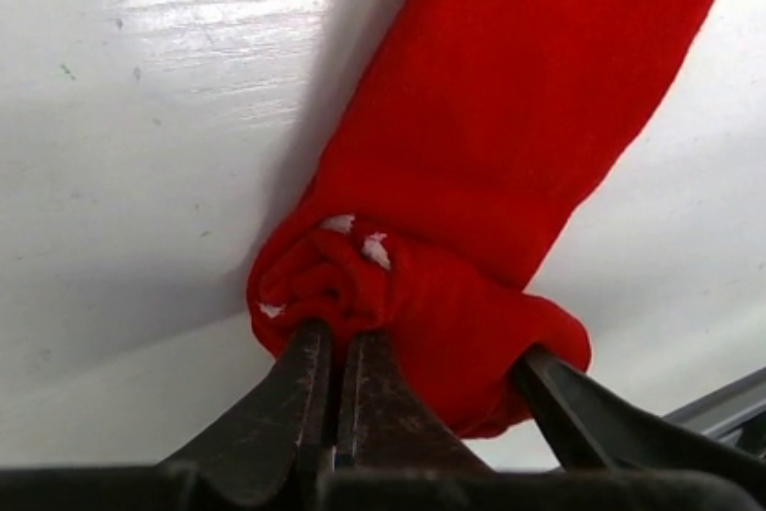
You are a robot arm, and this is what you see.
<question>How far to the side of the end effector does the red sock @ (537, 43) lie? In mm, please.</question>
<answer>37 right</answer>
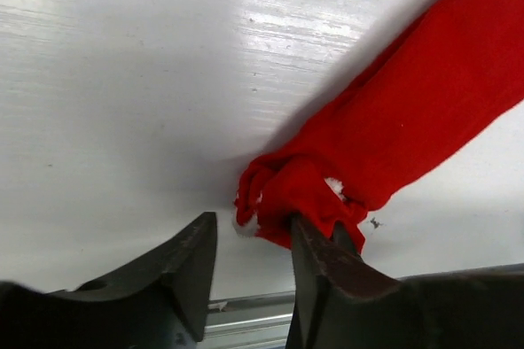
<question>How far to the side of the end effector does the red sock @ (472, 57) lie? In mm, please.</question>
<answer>87 right</answer>
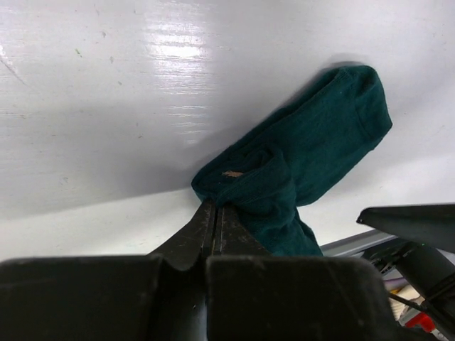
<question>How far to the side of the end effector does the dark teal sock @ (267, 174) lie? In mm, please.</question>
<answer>24 right</answer>
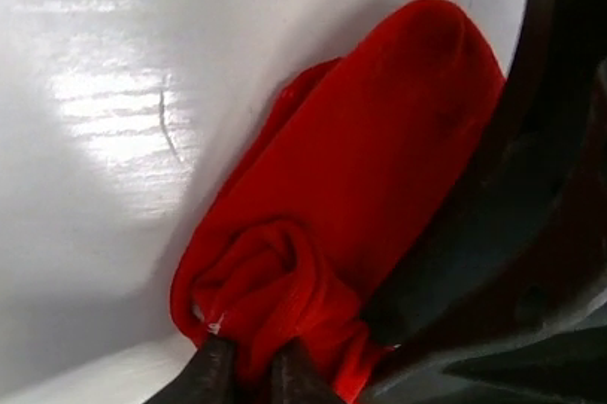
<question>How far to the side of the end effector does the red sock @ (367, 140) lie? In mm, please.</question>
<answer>28 right</answer>
